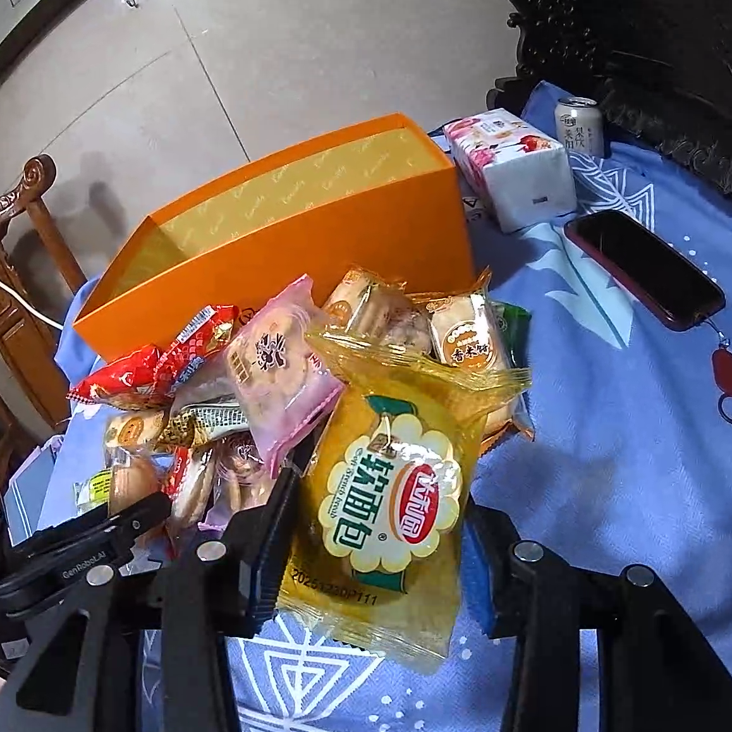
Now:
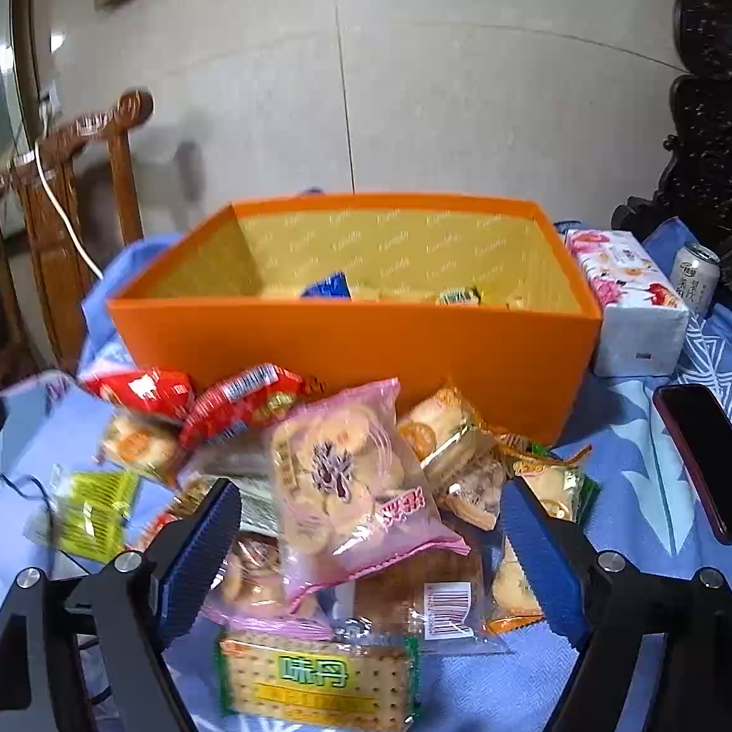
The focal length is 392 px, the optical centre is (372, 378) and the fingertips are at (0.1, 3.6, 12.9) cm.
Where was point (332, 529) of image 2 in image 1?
[282, 393]
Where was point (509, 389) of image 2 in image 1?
[408, 255]
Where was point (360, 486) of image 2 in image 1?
[293, 353]
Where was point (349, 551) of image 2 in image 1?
[296, 401]
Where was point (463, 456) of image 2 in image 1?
[379, 313]
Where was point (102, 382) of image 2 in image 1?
[89, 384]
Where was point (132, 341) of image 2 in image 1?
[101, 345]
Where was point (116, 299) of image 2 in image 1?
[78, 318]
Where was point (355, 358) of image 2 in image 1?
[271, 278]
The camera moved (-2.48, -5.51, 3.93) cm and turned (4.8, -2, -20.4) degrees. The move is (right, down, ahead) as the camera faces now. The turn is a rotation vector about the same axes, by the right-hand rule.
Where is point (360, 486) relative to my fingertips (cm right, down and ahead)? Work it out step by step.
Match in image 1: (293, 353)
Lens distortion: small
With the camera's turn undone = (293, 353) rotated by (-4.8, 2, 20.4) degrees = (315, 362)
Shift in y = 362 − 486 = -124 px
Pixels from centre = 362 − 378 = -16 px
Depth = (focal length × move down − pixels from centre × move ahead) ÷ shift = (392 × (-5.51) − (-16) × 3.93) ÷ (-124) = (-2159.92 − (-62.88)) ÷ (-124) = -2097.04 ÷ (-124) = 16.9 cm
Right of the camera ≈ -0.6 cm
Down from the camera ≈ 4.8 cm
Offset = (right, down, depth) − fingertips = (-0.6, 4.8, 16.9) − (0.1, 3.6, 12.9) = (-0.7, 1.2, 4.0) cm
Is that point where the fingertips would close? no
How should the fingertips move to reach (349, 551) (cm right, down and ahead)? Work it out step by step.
Match in image 1: (296, 401)
Lens distortion: too large to triangulate
Estimated depth ≈ 14.5 cm
Right of the camera ≈ -0.9 cm
Down from the camera ≈ 6.9 cm
Offset = (right, down, depth) − fingertips = (-0.9, 6.9, 14.5) − (0.1, 3.6, 12.9) = (-1.0, 3.3, 1.6) cm
Is that point where the fingertips would close? no
